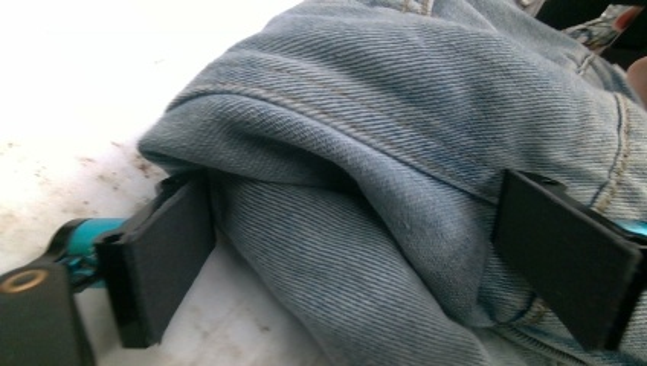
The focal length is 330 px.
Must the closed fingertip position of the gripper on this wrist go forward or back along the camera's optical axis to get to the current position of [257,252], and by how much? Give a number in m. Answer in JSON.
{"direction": "back", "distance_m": 0.028}

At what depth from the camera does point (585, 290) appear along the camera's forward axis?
6.1cm

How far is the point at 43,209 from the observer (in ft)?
0.278

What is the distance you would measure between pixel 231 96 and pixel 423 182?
0.156 ft

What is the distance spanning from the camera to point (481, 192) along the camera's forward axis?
0.079 meters

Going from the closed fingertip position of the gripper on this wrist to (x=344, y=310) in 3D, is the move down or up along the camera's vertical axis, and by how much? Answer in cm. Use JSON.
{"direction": "down", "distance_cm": 2.3}

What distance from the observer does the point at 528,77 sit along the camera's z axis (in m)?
0.074

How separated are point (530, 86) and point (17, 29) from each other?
15.1cm

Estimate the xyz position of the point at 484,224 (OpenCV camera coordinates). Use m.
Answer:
(0.040, 0.010, 0.082)

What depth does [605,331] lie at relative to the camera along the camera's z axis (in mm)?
58

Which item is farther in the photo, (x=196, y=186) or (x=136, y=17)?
(x=136, y=17)

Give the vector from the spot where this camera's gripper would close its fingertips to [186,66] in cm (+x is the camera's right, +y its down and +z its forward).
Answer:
(-6.2, -5.2, 1.3)

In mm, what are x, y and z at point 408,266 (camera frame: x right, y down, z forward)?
(20, 20, 78)

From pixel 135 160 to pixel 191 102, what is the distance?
41mm

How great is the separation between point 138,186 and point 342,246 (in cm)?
6.3

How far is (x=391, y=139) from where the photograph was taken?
7.7 cm

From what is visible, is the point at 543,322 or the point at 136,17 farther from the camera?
the point at 136,17

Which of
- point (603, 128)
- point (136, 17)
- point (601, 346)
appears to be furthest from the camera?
point (136, 17)

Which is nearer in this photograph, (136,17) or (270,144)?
(270,144)

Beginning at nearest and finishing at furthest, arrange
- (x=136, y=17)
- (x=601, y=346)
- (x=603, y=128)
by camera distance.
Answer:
(x=601, y=346) → (x=603, y=128) → (x=136, y=17)

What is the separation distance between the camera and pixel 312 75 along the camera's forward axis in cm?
7.8

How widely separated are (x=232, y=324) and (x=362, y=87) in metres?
0.071

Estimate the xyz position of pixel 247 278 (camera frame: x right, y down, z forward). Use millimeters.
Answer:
(-22, 28, 97)

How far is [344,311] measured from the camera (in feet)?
0.261

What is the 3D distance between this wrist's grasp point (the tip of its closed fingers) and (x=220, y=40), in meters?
0.091

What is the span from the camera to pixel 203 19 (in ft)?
0.469
